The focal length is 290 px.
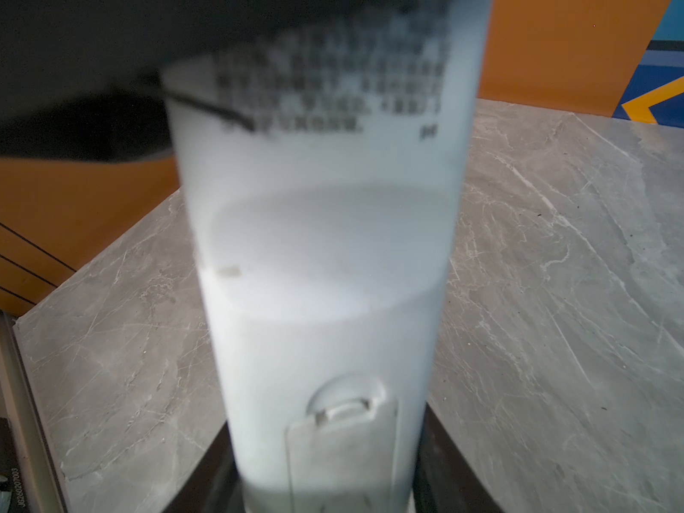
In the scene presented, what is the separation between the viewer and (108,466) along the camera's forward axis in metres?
0.280

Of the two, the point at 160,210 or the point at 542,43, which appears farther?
the point at 160,210

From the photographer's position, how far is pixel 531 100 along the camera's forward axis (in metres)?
0.458

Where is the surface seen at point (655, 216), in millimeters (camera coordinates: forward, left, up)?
(302, -327, 39)

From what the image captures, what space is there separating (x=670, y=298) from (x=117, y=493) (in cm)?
52.1

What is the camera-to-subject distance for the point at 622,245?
11.52 inches

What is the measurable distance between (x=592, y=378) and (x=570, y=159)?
263 mm

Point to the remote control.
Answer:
[328, 311]

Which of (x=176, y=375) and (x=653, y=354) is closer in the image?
(x=653, y=354)

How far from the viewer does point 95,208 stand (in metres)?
0.505

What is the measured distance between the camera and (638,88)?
378mm

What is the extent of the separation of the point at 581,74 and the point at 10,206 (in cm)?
85.3

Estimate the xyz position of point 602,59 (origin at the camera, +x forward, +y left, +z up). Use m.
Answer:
(0.380, -0.347, 0.246)

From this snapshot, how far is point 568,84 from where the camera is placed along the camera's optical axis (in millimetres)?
419

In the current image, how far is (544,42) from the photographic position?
0.403 meters

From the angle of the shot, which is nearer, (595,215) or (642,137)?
(595,215)

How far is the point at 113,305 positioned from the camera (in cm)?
39.8

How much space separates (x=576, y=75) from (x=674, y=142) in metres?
0.143
